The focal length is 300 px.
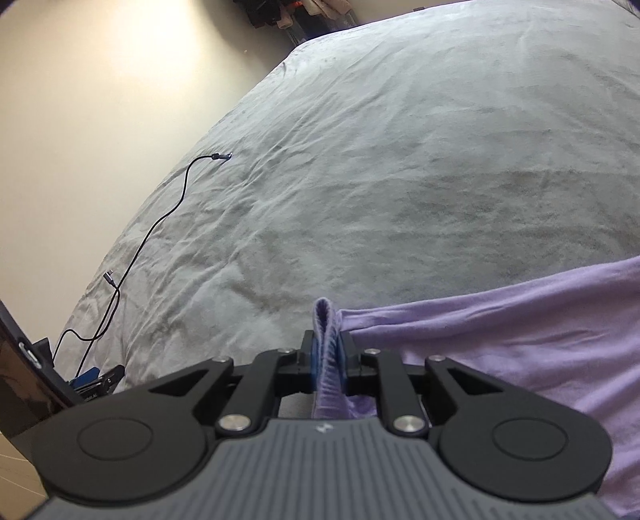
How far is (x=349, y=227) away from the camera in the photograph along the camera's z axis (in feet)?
0.801

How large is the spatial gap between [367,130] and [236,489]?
36.5 cm

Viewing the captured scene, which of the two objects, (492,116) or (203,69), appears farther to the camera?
(203,69)

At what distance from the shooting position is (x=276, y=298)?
0.239 metres

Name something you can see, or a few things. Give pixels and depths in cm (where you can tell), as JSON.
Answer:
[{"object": "grey bedcover", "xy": [400, 160], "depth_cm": 26.5}, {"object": "black cable", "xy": [141, 248]}, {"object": "purple garment", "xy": [520, 332], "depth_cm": 11.5}]

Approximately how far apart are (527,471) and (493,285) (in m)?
0.138

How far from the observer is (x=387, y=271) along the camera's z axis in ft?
0.655

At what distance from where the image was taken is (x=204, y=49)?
1.384 meters

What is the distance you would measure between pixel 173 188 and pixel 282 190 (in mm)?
458

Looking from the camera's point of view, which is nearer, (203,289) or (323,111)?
(203,289)

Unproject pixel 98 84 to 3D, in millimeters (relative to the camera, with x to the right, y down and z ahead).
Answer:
(-1098, -889, 934)

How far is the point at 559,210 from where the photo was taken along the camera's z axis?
15.2cm

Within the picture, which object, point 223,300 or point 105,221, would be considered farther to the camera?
point 105,221

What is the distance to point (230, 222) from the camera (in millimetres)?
368

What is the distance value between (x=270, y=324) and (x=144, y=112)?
154.0 cm

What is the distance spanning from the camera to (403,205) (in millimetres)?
229

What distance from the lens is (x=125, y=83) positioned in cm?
105.5

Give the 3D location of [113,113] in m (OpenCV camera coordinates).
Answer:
(-1.019, -0.742, 1.043)
